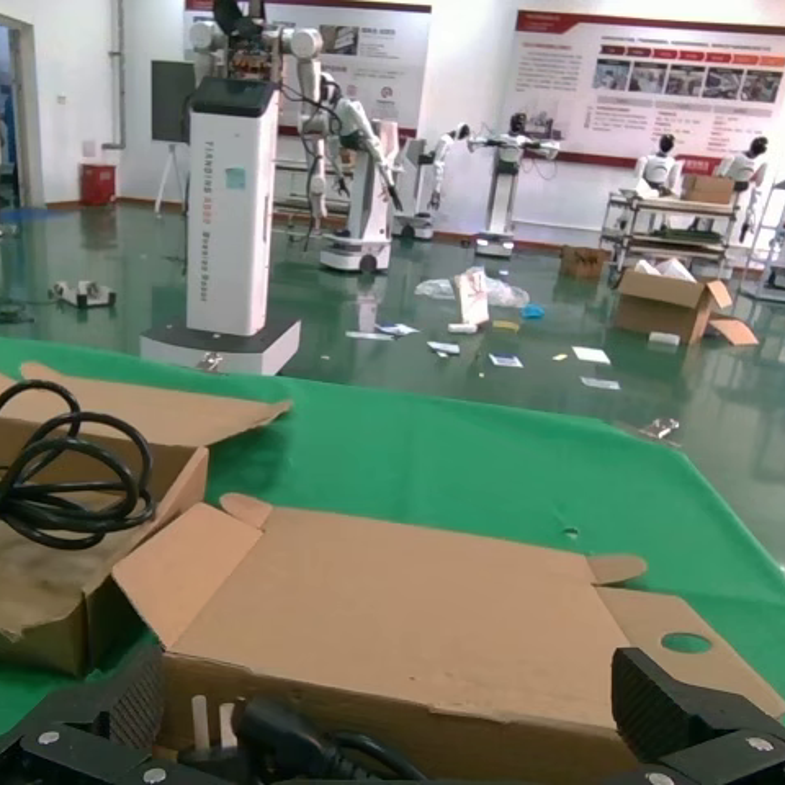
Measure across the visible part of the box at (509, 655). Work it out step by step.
Real size: about 30.4 cm
Edges: (141, 614), (767, 685)
Apparent size = sqrt((767 - 141)^2 + (685 - 614)^2) = 630 px
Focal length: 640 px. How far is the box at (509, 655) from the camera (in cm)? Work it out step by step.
Distance = focal length * real size / apparent size = 640 * 30.4 / 630 = 30.9 cm
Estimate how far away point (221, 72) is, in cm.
251.1
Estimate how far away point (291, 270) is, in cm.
539.3
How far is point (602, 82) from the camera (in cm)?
629.7
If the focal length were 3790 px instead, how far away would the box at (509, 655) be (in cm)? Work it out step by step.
Distance = focal length * real size / apparent size = 3790 * 30.4 / 630 = 182.9 cm
